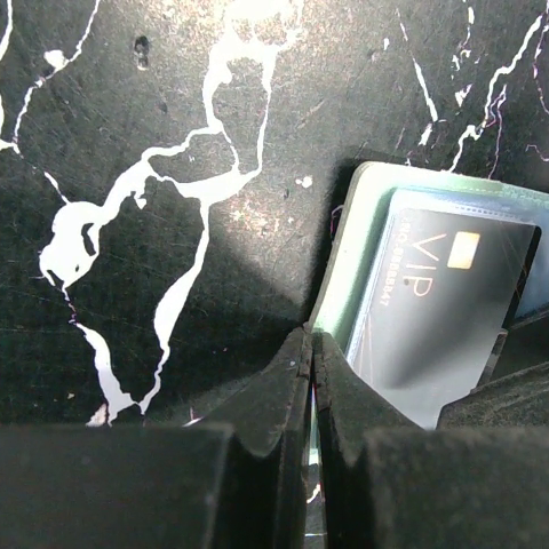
> How far do I shift left or right to line up with the dark VIP card at (454, 257)?
Right 43 mm
